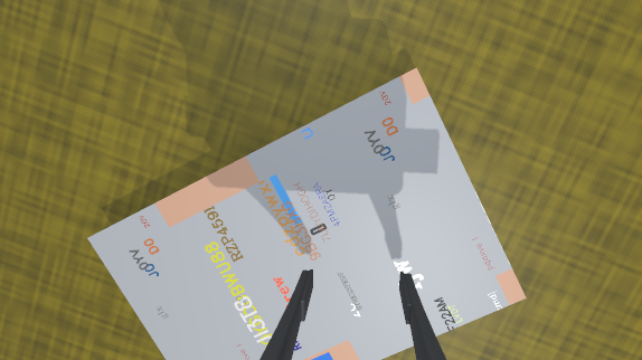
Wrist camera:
Question: which way to nudge the arm for the book, left or right
(a) right
(b) left
Answer: b

Question: Say the move that gets the fingers lined up with the spot at pixel x=332, y=180.
(a) left: 1 cm; up: 5 cm
(b) left: 1 cm; down: 5 cm
Answer: a

Question: The spot at pixel x=621, y=242, left of the hand or right of it?
(a) left
(b) right
Answer: b

Question: How far should I advance the hand so its fingertips are level with the spot at pixel x=332, y=180? Roughly is fine.
Answer: 2 cm

Question: Tell me how much farther the gripper must advance to line up with the book.
(a) 2 cm
(b) 4 cm
Answer: a

